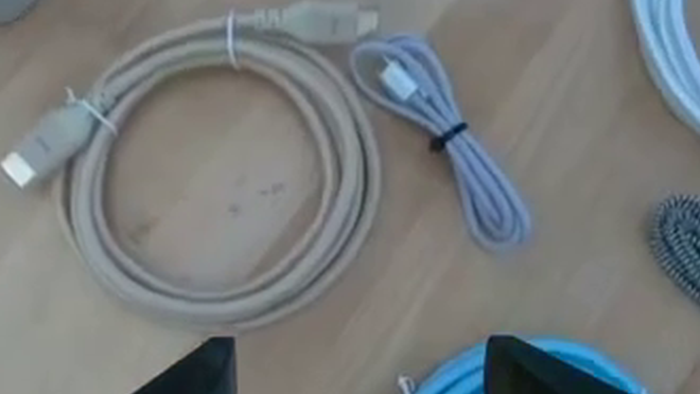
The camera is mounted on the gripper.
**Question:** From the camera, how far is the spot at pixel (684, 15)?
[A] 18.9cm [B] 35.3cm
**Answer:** B

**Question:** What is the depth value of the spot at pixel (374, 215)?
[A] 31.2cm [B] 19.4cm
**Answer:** A

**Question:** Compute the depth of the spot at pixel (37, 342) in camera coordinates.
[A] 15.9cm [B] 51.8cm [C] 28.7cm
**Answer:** C

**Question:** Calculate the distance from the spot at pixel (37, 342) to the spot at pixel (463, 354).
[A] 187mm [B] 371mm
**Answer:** A

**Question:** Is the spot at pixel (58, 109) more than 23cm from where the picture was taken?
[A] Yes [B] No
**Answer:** A

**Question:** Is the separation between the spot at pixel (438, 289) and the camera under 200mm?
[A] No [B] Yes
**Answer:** A

